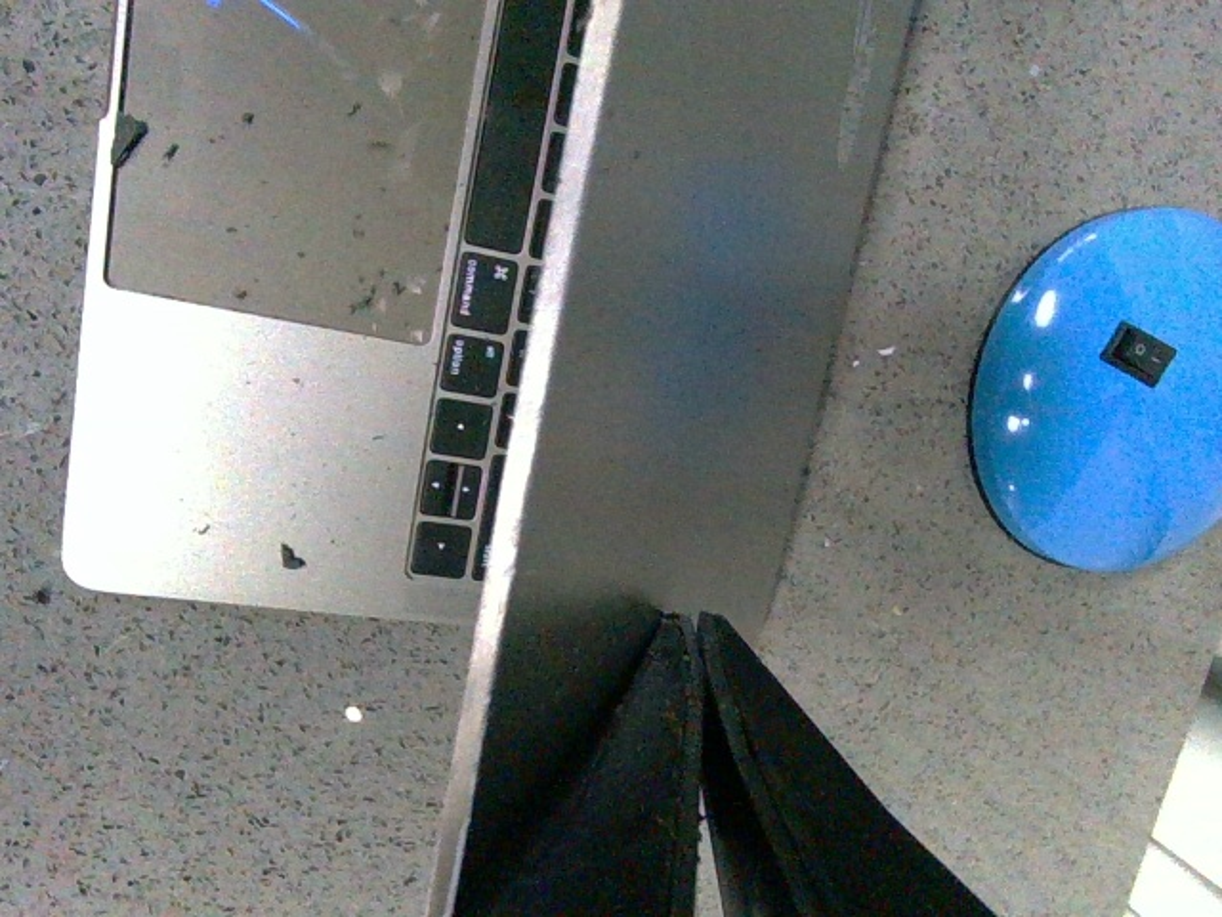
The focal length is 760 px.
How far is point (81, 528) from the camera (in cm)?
20.9
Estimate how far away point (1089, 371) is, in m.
0.263
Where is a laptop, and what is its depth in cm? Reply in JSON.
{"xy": [451, 272], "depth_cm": 21.8}
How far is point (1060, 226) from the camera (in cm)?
27.6
